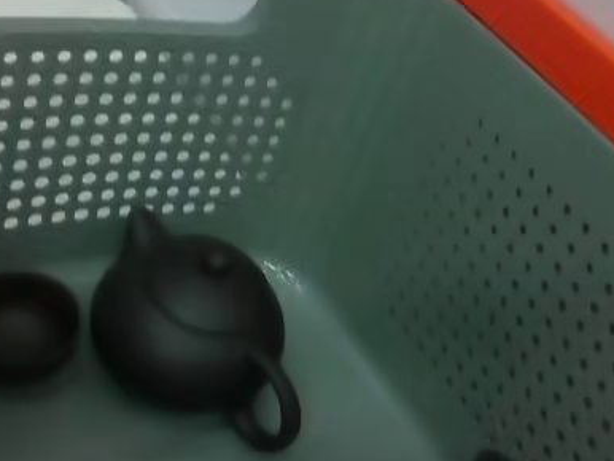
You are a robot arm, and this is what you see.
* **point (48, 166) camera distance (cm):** 38.8
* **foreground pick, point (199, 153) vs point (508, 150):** point (508, 150)
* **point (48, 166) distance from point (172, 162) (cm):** 5.4
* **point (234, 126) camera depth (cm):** 41.4
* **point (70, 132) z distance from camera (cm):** 38.1
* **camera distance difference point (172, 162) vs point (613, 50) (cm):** 8.4
